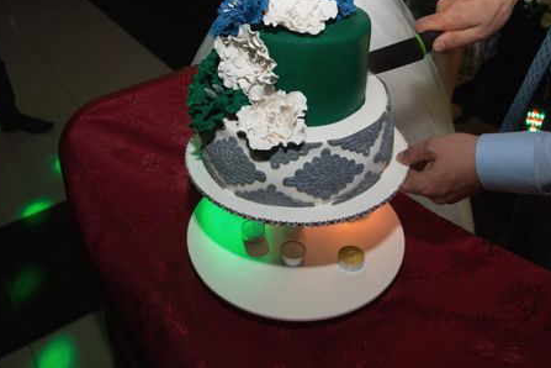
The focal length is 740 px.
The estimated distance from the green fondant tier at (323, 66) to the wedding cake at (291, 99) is 6.6 cm.
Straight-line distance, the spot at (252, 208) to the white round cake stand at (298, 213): 6.9 cm.
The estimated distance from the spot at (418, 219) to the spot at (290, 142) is 39.0 cm.
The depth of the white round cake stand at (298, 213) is 108.9 cm.
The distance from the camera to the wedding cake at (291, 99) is 102.0 cm.
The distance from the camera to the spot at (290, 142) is 104.3 cm.
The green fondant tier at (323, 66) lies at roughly 103.1 cm from the camera.
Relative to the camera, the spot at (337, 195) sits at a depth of 110.5 cm.
